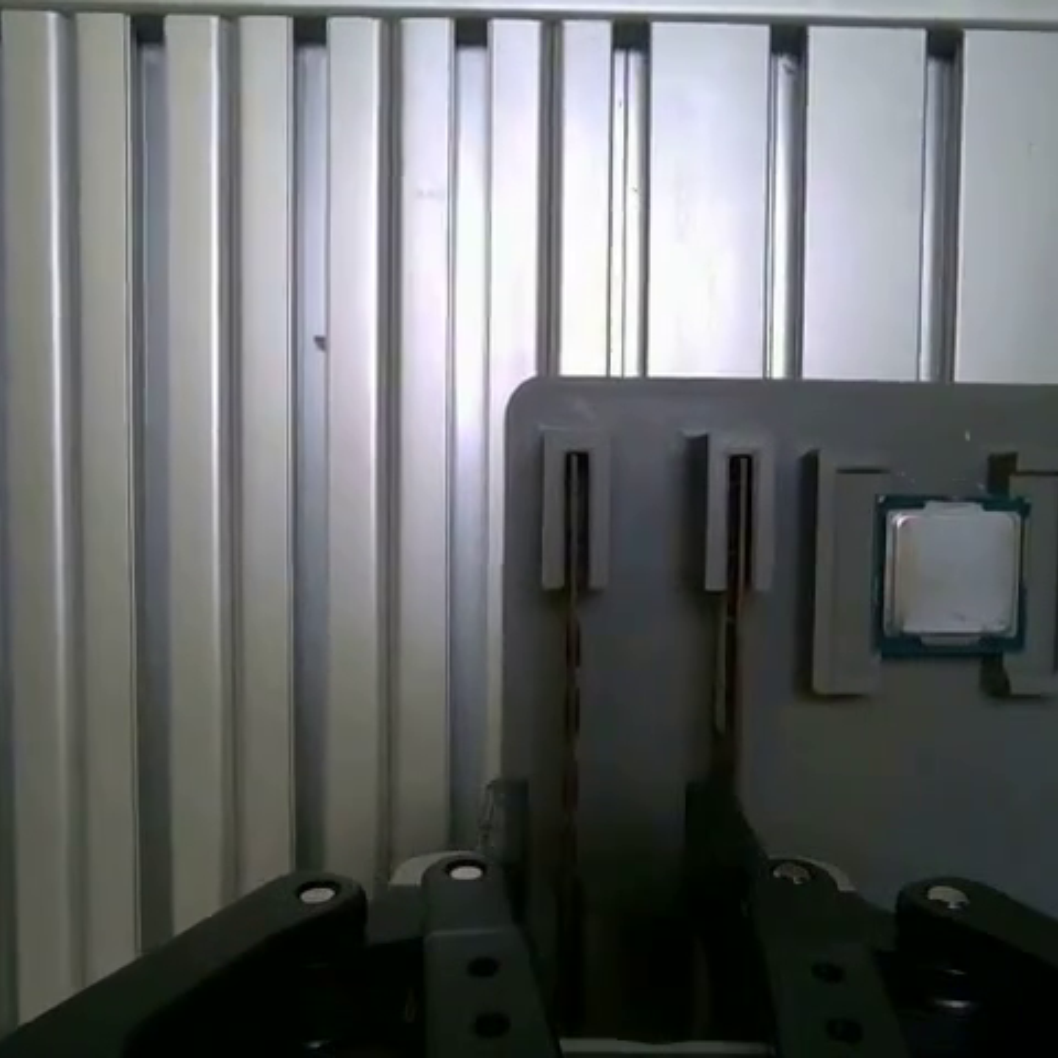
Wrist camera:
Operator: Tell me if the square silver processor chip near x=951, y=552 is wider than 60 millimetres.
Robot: No.
